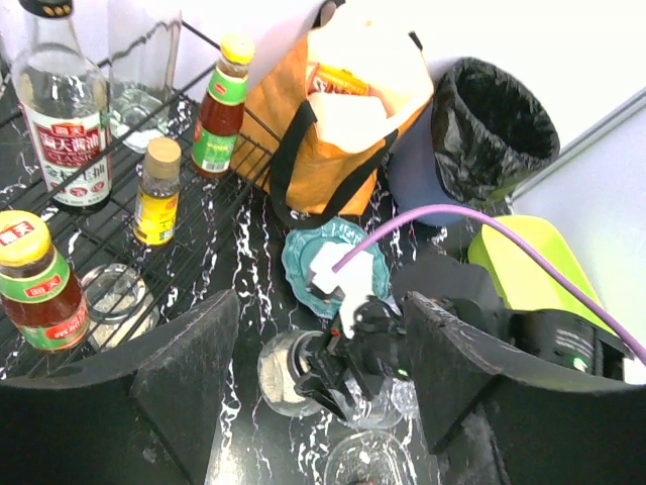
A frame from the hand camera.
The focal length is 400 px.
Question: Exercise: find the lateral displacement from the fingertips to the red sauce bottle seen at 220,116. Answer in millimetres. A rough figure will do.
Answer: Left by 119 millimetres.

